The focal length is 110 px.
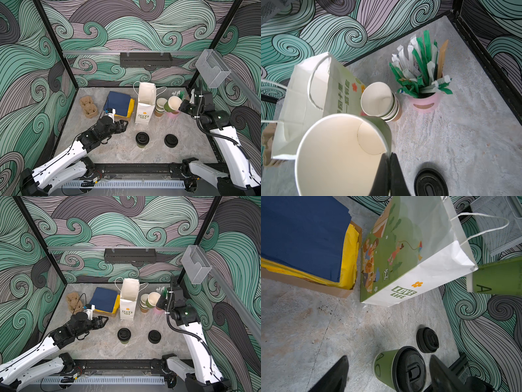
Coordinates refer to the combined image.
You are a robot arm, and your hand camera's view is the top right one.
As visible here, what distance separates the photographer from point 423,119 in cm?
39.6

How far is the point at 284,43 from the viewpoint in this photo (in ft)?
1.568

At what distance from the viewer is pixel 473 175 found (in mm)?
311

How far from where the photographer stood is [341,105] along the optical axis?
0.263 meters

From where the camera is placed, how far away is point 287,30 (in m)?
0.439

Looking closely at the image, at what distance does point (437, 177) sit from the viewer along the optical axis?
0.305 metres

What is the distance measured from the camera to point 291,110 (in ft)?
0.833

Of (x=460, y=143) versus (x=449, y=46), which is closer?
(x=460, y=143)

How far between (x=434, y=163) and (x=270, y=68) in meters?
0.856

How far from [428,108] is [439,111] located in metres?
0.074

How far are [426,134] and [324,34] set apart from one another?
1.899 ft

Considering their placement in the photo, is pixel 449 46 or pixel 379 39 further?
pixel 379 39

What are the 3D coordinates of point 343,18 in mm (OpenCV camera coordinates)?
(-200, -310, 452)

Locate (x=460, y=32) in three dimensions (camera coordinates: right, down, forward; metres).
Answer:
(0.283, -0.255, 0.461)

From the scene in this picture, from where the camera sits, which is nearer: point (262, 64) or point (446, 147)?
point (446, 147)

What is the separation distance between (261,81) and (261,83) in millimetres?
16

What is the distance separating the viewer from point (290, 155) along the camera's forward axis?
198mm
